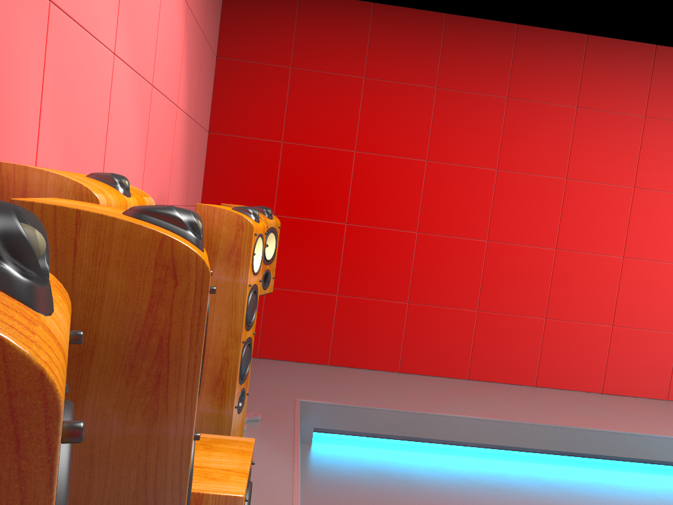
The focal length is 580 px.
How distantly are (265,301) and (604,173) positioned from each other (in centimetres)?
255

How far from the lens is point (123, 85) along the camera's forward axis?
2059 mm

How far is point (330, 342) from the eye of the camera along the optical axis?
4.08m

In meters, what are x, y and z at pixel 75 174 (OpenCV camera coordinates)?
(-0.64, -0.19, 1.43)

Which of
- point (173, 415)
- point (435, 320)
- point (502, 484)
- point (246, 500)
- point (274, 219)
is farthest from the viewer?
point (435, 320)

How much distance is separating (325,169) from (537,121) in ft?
4.97

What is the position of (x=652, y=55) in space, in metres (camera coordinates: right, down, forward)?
(2.20, -1.37, 4.07)

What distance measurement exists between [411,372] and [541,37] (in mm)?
2493

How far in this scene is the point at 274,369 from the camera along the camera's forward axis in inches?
150

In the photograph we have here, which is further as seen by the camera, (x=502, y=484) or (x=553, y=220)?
(x=553, y=220)

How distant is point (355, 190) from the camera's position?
4.01 m

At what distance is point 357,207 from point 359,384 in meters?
1.19

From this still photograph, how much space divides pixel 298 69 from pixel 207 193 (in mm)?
1039

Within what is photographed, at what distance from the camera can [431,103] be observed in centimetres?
400

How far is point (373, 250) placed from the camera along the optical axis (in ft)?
13.3

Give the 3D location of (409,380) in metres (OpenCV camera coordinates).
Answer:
(0.50, 0.87, 3.97)

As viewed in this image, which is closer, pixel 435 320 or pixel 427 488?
pixel 427 488

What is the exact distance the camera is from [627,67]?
4064 mm

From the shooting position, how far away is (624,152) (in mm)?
4107

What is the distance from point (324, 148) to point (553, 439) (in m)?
2.31

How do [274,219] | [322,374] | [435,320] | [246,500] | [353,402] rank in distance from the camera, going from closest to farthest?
[246,500] → [274,219] → [353,402] → [322,374] → [435,320]

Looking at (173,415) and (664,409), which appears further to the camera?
(664,409)

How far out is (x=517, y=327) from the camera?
415 cm
